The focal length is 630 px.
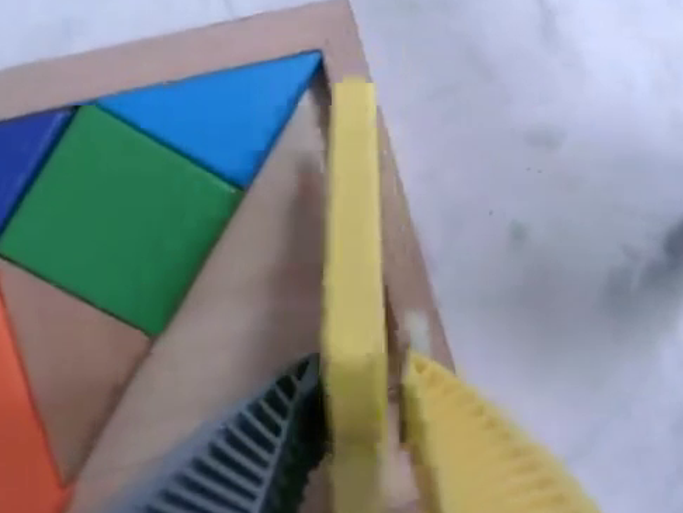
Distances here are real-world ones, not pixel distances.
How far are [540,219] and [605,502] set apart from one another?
0.235 ft

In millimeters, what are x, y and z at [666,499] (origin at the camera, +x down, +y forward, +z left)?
(61, 158, -82)

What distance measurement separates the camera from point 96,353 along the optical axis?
0.452ft

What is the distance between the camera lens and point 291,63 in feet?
0.478

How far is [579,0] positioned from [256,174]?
9.7 centimetres

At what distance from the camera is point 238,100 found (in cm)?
14.4

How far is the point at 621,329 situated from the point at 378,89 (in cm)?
8.6

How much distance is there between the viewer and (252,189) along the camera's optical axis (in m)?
0.146

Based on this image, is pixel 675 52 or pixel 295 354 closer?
pixel 295 354

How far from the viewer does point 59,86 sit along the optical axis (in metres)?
0.138

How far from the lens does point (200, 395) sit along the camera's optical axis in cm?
14.2

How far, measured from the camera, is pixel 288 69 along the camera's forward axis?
0.146 m

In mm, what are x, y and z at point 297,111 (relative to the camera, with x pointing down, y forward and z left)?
(-34, 149, 10)

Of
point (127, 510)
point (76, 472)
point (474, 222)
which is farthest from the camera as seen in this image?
point (474, 222)

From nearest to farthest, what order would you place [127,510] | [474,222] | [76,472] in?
[127,510]
[76,472]
[474,222]

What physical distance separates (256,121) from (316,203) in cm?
2.3

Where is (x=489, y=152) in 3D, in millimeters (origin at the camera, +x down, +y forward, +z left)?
(-26, 158, -37)

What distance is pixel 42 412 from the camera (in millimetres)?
134

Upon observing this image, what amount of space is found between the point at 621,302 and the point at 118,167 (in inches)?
4.92

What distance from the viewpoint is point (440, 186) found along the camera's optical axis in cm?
15.6

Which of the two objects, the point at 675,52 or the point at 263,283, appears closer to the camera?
the point at 263,283

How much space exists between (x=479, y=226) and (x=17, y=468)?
0.377 feet
